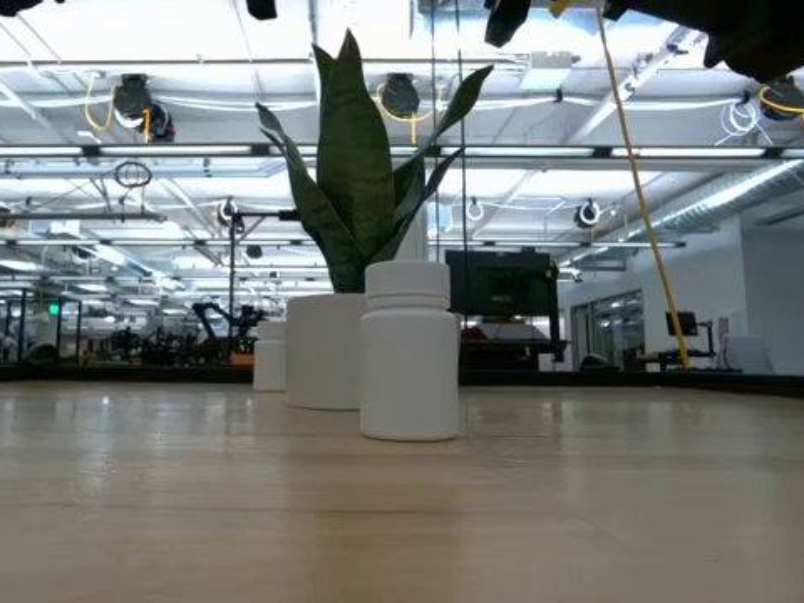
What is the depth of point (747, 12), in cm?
30.9
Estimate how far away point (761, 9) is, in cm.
30.8
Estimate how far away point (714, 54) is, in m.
0.329
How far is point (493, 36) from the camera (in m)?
0.398
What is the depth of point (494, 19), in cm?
38.2
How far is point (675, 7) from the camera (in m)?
0.325
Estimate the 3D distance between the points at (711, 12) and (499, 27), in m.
0.127
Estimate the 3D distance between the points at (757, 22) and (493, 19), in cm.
15.4
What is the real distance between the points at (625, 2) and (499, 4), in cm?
9.7
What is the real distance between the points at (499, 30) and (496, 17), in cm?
1.2
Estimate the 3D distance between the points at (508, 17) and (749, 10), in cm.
13.9
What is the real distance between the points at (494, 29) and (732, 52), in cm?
14.8
